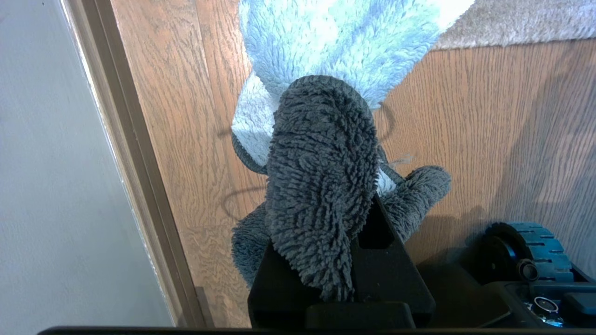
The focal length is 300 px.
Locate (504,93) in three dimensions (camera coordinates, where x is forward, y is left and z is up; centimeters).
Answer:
(44.7, -30.6, 11.9)

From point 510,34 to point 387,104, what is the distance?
0.180 metres

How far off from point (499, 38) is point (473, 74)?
52 mm

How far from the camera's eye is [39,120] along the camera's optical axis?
0.316 metres

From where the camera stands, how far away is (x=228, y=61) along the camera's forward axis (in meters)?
0.441

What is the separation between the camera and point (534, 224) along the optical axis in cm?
47.4

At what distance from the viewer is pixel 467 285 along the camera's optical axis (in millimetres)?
442

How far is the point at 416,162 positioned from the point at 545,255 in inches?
8.47

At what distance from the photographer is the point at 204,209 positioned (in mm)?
546

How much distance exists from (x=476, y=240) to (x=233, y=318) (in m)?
0.510

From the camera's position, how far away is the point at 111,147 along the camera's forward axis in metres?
0.421

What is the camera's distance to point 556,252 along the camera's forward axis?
42.6 cm

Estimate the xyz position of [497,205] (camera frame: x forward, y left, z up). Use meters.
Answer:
(0.524, -0.345, -0.055)

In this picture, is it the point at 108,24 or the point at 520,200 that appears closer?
the point at 108,24

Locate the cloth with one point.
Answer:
(321,186)

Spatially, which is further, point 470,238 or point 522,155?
point 470,238

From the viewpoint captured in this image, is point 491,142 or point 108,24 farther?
point 491,142

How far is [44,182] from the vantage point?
0.318m
